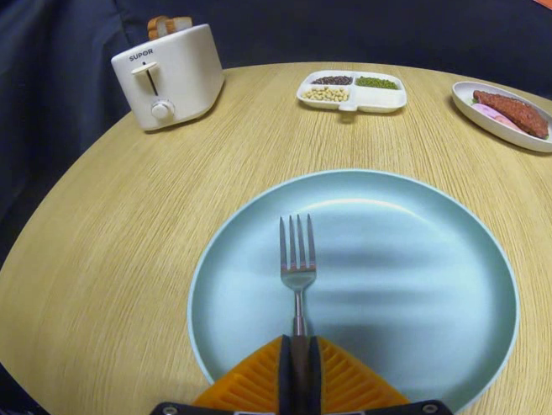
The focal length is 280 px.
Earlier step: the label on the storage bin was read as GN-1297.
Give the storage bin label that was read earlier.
GN-1297
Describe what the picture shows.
A gripper with orange fingers holds a fork over a light blue plate on a wooden table, with a white toaster, a divided tray and a dish of food further back.
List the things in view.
toaster with bread, divided tray, fork, blue plate, dish of food, table, gripper
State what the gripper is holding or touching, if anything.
The gripper is holding a fork by its dark handle.
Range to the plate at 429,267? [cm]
around 16.0 cm
